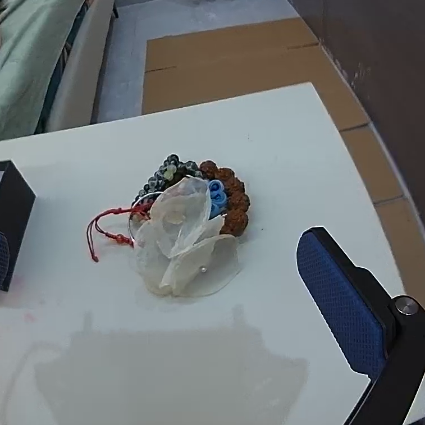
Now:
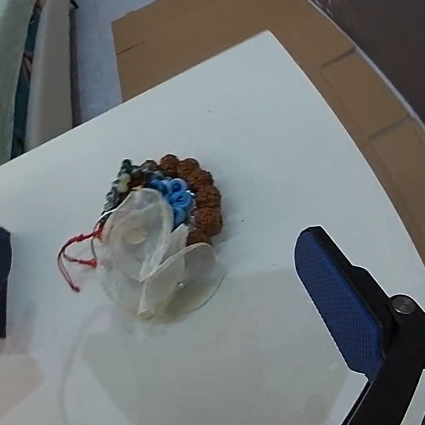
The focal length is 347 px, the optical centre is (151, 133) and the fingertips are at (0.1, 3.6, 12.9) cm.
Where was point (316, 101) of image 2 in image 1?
[341, 152]
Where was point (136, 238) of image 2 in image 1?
[174, 219]
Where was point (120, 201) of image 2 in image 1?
[166, 186]
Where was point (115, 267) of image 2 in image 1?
[151, 240]
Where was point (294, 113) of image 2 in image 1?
[320, 155]
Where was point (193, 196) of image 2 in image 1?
[227, 198]
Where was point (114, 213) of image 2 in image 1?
[161, 194]
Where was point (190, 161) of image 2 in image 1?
[227, 170]
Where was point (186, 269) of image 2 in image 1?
[212, 255]
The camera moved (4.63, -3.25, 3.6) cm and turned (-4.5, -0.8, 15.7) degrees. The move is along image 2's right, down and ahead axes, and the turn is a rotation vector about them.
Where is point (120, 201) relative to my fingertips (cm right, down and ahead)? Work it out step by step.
In image 1: (166, 186)
Lens distortion: small
Corrected for the turn = (166, 186) rotated by (4.5, 0.8, -15.7) degrees = (181, 152)
Shift in x = 181 - 120 = 61 px
Pixels from centre = 181 - 151 = 30 px
Depth = (focal length × move right - pixels from centre × move ahead) / shift = (347 × 4.63 - 30 × 3.6) / 61 = (1606.61 - 108) / 61 = 1498.61 / 61 = 24.6 cm
Right of the camera = (x - centre x) × depth / focal length = (120 - 151) × 24.6 / 347 = -2.2 cm
Down from the camera = (y - centre y) × depth / focal length = (201 - 133) × 24.6 / 347 = 4.8 cm
From the fingertips = (right, down, depth) - fingertips = (-2.2, 4.8, 24.6) - (0.1, 3.6, 12.9) = (-2.3, 1.2, 11.7) cm
Between the fingers? no
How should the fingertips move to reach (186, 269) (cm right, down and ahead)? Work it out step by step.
In image 1: (212, 255)
Lens distortion: small
Corrected for the turn = (212, 255) rotated by (4.5, 0.8, -15.7) degrees = (242, 205)
Shift in y = 205 - 269 = -64 px
Pixels from centre = 205 - 133 = 72 px
Depth = (focal length × move down - pixels from centre × move ahead) / shift = (347 × (-3.25) - 72 × 3.6) / (-64) = (-1127.75 - 259.2) / (-64) = -1386.95 / (-64) = 21.7 cm
Right of the camera ≈ 2.3 cm
Down from the camera ≈ 9.0 cm
From the fingertips = (right, down, depth) - fingertips = (2.3, 9.0, 21.7) - (0.1, 3.6, 12.9) = (2.2, 5.4, 8.8) cm
Between the fingers? no
